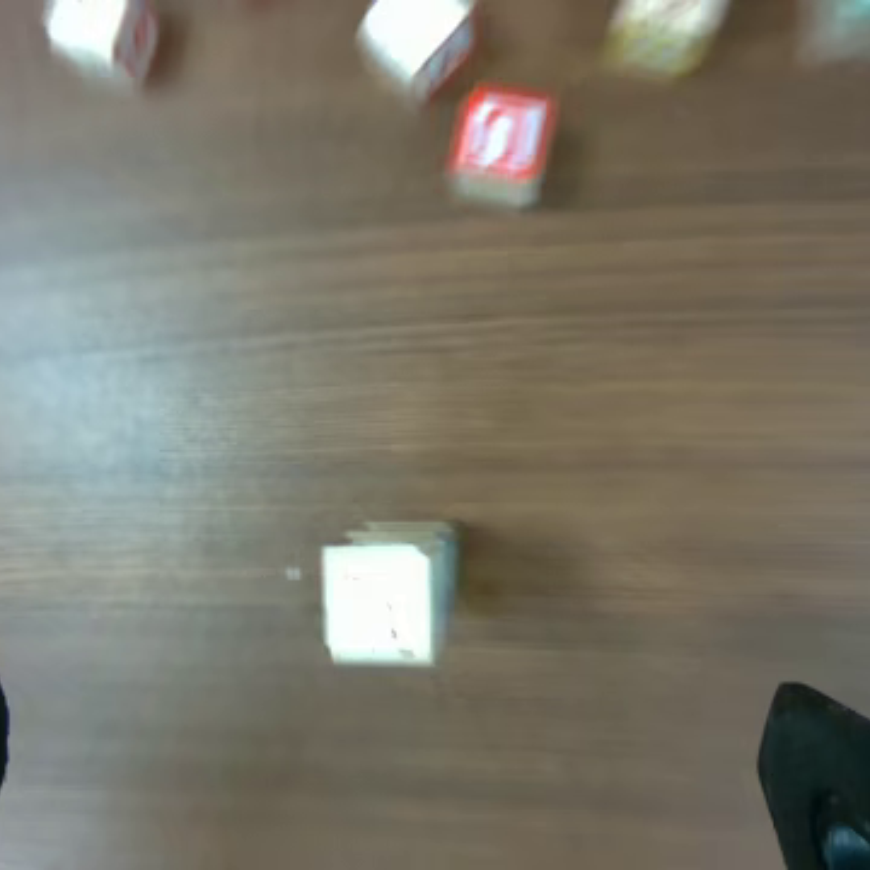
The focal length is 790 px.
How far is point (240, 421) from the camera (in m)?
0.330
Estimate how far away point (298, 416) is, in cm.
32.6
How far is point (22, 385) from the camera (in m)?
0.348
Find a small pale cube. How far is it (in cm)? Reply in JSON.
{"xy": [395, 44], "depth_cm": 29.4}
